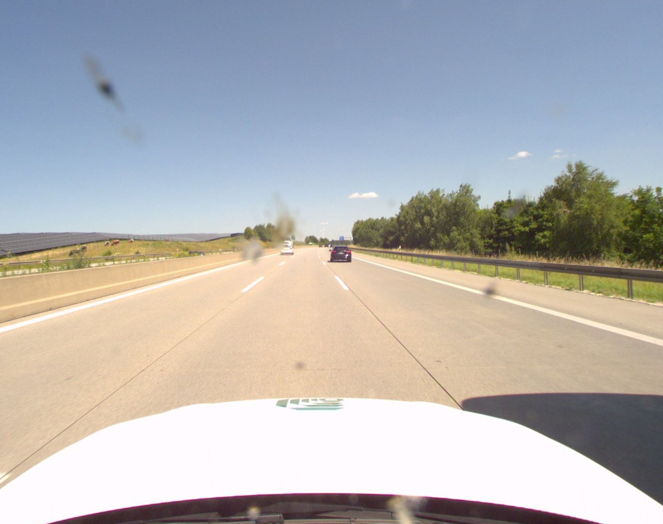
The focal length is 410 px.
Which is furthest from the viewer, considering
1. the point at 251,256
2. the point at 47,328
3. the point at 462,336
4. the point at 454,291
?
the point at 251,256

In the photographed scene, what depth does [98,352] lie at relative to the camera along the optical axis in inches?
232

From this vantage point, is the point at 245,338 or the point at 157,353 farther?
the point at 245,338

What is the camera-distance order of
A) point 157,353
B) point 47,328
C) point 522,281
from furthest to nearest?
point 522,281 > point 47,328 > point 157,353

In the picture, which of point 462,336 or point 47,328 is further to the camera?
point 47,328

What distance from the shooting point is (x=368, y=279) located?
17.8m

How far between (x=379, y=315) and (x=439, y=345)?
2688mm

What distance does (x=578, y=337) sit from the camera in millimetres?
6924

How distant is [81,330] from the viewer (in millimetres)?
7412

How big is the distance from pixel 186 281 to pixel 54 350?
11.7 meters

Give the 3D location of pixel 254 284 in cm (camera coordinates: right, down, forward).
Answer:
(-300, 83, 1598)

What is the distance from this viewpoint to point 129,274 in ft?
47.8

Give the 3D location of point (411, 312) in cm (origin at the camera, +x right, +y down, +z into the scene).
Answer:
(173, 107, 923)

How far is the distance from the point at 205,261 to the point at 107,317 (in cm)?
1740

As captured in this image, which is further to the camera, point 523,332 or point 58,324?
point 58,324

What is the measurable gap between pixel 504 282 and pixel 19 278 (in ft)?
50.0

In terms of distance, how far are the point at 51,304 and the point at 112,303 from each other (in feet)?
4.58

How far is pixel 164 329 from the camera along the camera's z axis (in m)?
7.43

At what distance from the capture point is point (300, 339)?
6597 mm

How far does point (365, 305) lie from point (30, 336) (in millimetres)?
6896

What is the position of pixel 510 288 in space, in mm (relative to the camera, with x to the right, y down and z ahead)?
(5721, 834, 13835)

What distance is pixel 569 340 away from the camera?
662 centimetres

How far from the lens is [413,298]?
455 inches
